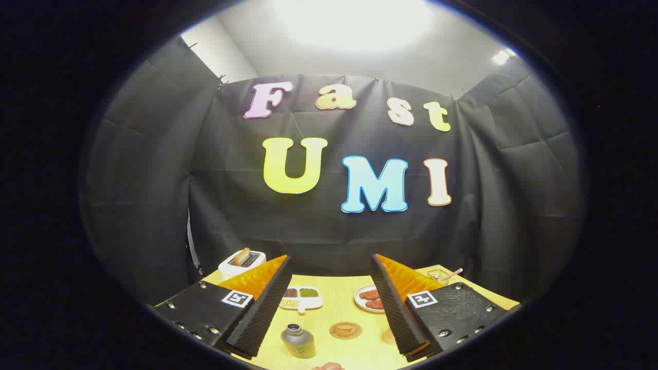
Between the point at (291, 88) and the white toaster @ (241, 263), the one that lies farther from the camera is the point at (291, 88).
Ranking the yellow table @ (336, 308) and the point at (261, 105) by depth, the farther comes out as the point at (261, 105).
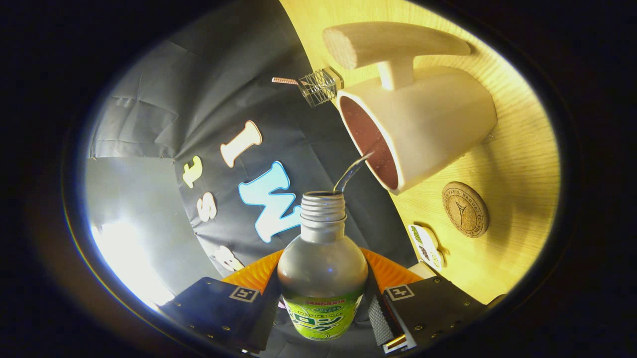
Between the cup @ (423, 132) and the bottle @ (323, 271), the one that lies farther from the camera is the bottle.
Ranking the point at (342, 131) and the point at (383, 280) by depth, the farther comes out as the point at (342, 131).
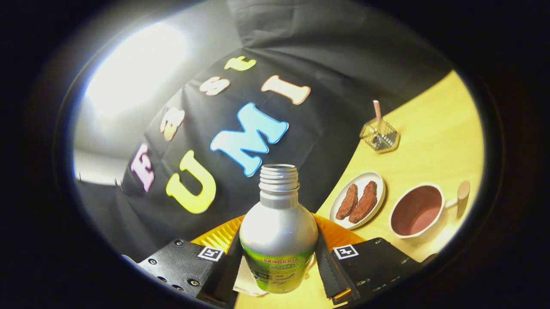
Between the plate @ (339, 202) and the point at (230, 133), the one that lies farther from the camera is the point at (230, 133).
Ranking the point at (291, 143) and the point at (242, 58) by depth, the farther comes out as the point at (242, 58).
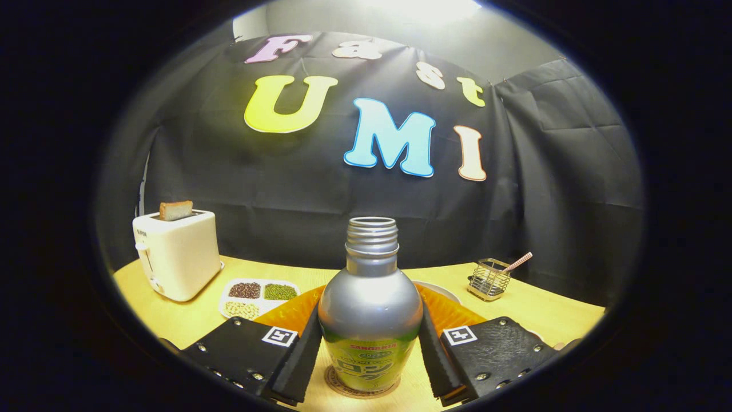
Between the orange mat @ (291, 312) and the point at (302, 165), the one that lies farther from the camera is the point at (302, 165).
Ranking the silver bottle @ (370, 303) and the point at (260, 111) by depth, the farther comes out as the point at (260, 111).
